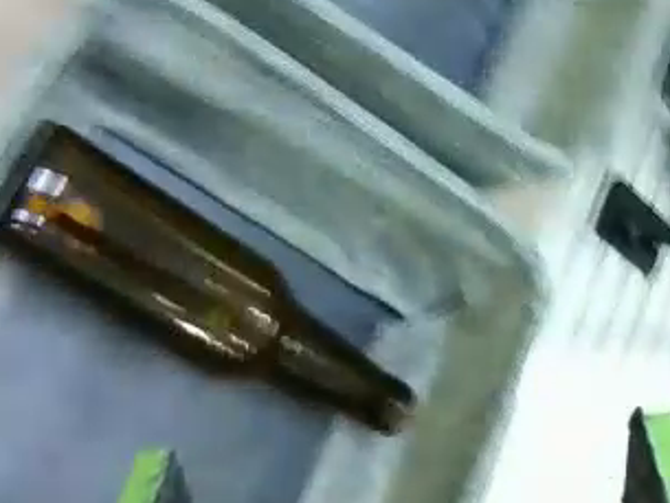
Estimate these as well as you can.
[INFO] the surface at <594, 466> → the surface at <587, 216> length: 8.0 in.
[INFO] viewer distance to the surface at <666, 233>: 25.5 in.
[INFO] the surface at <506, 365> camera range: 13.0 in.
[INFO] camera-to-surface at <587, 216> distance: 24.6 in.
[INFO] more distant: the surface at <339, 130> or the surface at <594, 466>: The surface at <594, 466>.
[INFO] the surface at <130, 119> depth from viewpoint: 13.0 in.
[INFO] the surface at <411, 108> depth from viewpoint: 12.1 in.
